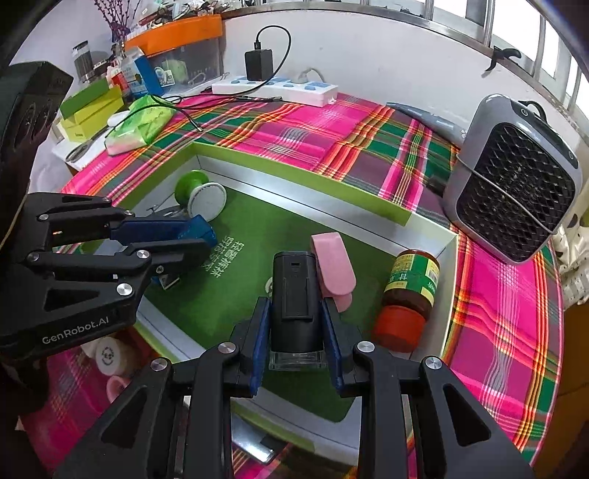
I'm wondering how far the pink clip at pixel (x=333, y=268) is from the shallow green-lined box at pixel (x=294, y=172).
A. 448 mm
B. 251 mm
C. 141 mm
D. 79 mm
D.
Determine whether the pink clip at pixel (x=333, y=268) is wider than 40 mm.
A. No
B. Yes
A.
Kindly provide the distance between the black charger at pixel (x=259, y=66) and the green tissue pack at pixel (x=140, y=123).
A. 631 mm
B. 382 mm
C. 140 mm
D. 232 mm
D.
